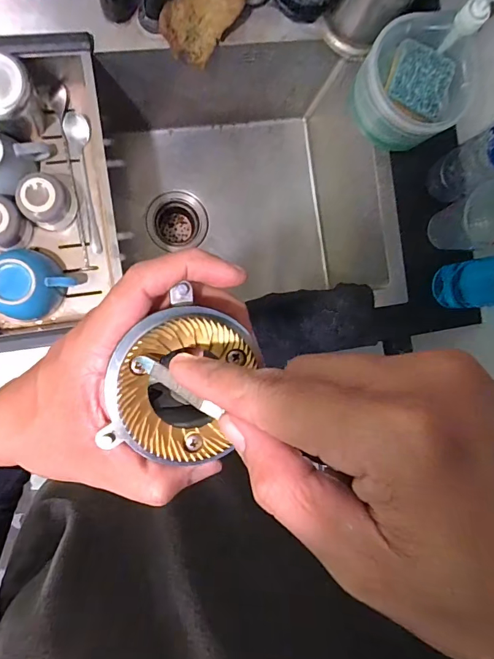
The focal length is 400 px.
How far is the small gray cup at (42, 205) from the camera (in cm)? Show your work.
Opposite edges: (15, 201), (77, 202)
Actual size ~ 7.9 cm
Size in pixels = sqrt((77 - 15)**2 + (202 - 201)**2) = 62 px
Distance from the camera = focal length * actual size / size in pixels = 400 * 7.9 / 62 = 51.0 cm
